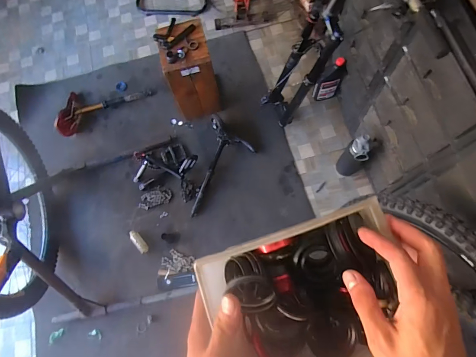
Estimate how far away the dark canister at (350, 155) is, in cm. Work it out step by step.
Edges: (369, 135), (340, 175)
Physical size: about 20.5 cm
Size in the image = sqrt((369 - 340)^2 + (175 - 135)^2) = 49 px
Focal length: about 310 px
Depth = focal length * physical size / size in the image = 310 * 20.5 / 49 = 129.7 cm
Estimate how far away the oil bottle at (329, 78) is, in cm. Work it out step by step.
Edges: (342, 56), (319, 100)
Physical size: about 23.2 cm
Size in the image = sqrt((342 - 319)^2 + (100 - 56)^2) = 50 px
Depth = focal length * physical size / size in the image = 310 * 23.2 / 50 = 143.8 cm
